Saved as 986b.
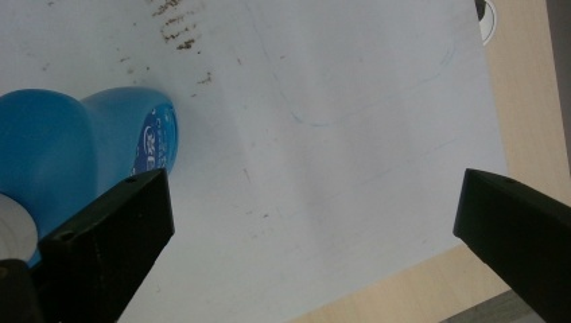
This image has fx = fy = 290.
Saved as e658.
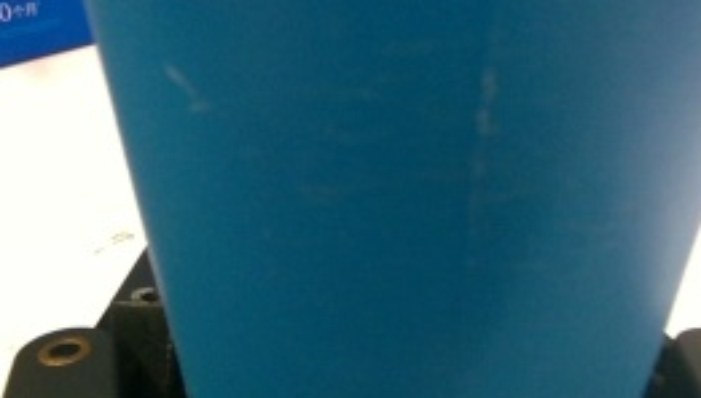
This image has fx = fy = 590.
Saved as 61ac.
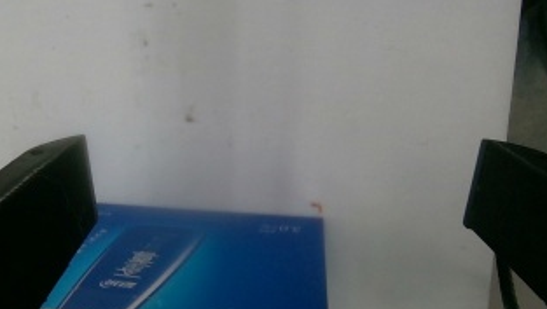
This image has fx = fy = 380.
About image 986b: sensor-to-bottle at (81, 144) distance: 0.119 m.
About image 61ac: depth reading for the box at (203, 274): 0.242 m.
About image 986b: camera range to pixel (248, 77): 0.267 m.
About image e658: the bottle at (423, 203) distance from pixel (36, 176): 0.242 m.
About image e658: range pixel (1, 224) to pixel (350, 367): 0.211 m.
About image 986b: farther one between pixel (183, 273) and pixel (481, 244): Pixel (183, 273).
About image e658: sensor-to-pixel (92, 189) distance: 0.233 m.
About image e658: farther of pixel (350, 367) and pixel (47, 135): Pixel (47, 135).
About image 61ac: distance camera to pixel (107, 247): 0.273 m.
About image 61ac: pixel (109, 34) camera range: 0.319 m.
